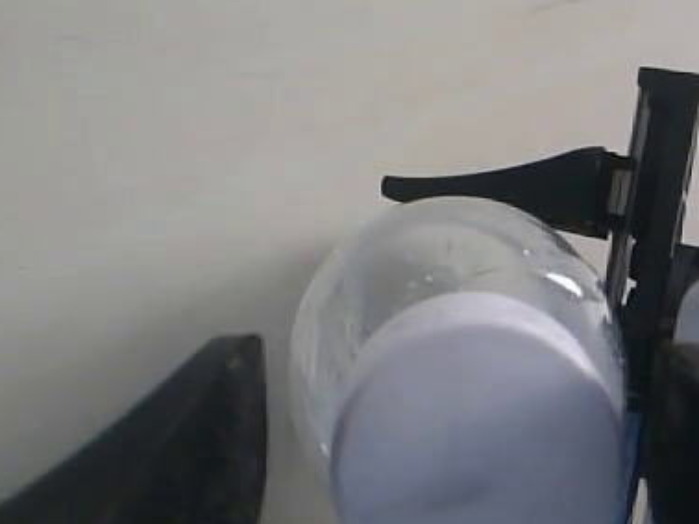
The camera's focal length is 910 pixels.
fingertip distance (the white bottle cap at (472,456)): 0.007 meters
